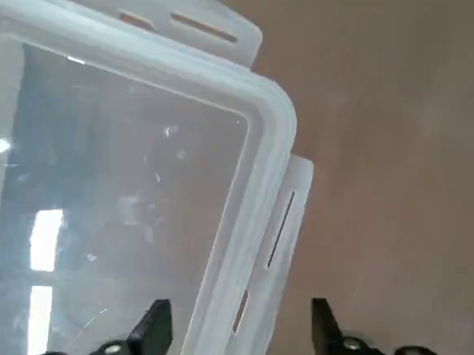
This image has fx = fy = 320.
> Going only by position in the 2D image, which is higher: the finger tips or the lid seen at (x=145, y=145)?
the lid seen at (x=145, y=145)
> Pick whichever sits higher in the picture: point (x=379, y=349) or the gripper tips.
the gripper tips
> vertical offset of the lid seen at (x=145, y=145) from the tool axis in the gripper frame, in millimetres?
up 82 mm
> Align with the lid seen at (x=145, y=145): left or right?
left
